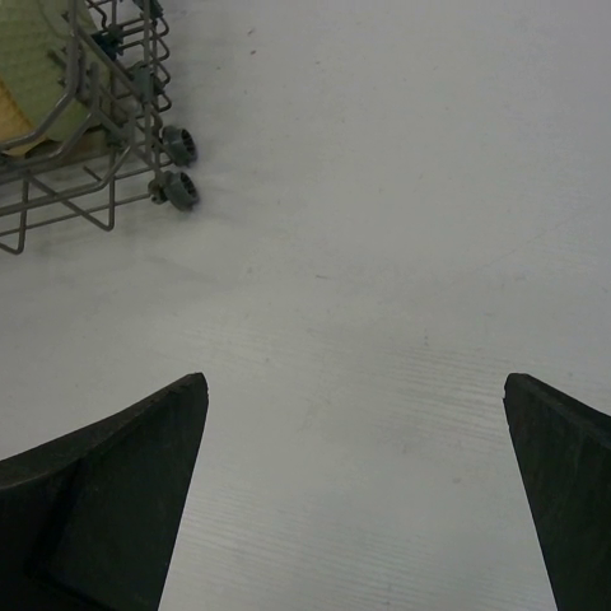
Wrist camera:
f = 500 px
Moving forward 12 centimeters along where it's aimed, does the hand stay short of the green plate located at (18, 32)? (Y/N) Y
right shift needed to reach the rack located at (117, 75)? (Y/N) N
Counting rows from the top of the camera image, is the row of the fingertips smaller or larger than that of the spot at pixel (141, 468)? smaller
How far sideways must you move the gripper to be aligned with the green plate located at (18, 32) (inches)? 9.2 inches left
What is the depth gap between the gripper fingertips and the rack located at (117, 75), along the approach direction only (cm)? ~29.0 centimeters
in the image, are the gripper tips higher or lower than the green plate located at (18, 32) lower
